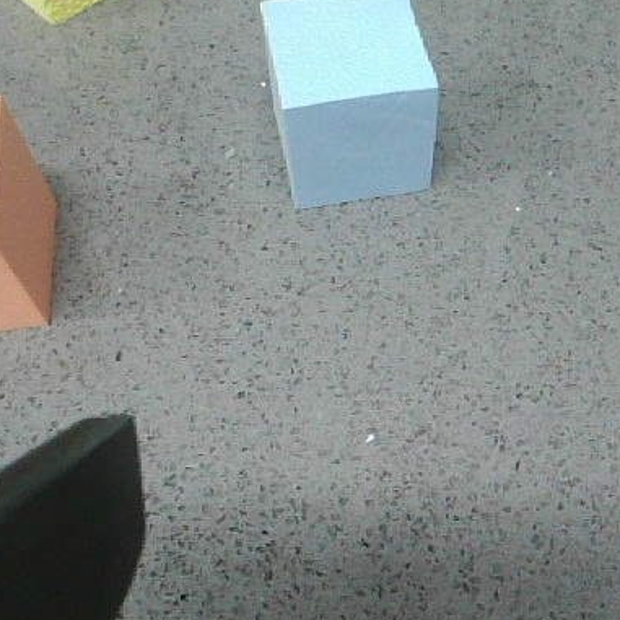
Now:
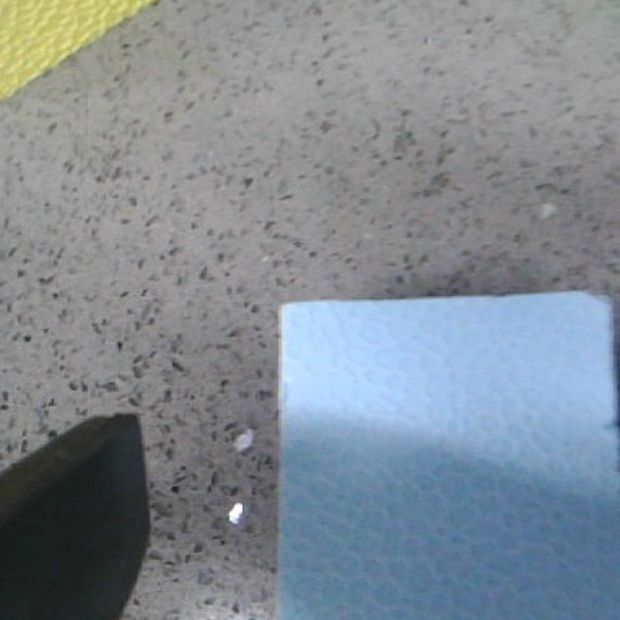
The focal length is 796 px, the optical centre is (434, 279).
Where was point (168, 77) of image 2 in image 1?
[158, 7]
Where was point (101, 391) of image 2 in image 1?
[142, 139]
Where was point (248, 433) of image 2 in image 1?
[232, 148]
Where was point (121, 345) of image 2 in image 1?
[150, 119]
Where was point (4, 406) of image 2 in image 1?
[84, 151]
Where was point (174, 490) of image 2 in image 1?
[194, 176]
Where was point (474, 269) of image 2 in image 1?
hidden
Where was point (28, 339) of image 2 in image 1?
[94, 122]
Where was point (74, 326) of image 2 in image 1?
[120, 114]
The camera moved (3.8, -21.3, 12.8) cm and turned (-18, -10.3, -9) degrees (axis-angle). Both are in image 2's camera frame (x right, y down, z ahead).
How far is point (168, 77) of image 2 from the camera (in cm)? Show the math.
Same point in image 1: (158, 7)
Lens distortion: small
Corrected for the turn = (158, 7) rotated by (18, 10.3, 9) degrees = (348, -333)
Disparity in y = -333 - 77 = -410 px
Pixels from centre = -333 - 279 = -612 px
Depth = (focal length * move down - pixels from centre * move ahead) / disparity = (796 * (-21.3) - (-612) * 12.8) / (-410) = (-16954.8 - (-7833.6)) / (-410) = -9121.2 / (-410) = 22.2 cm
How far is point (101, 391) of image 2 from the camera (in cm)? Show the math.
Same point in image 1: (142, 139)
Lens distortion: small
Corrected for the turn = (142, 139) rotated by (18, 10.3, 9) degrees = (319, -167)
Disparity in y = -167 - 391 = -558 px
Pixels from centre = -167 - 279 = -446 px
Depth = (focal length * move down - pixels from centre * move ahead) / disparity = (796 * (-21.3) - (-446) * 12.8) / (-558) = (-16954.8 - (-5708.8)) / (-558) = -11246 / (-558) = 20.2 cm
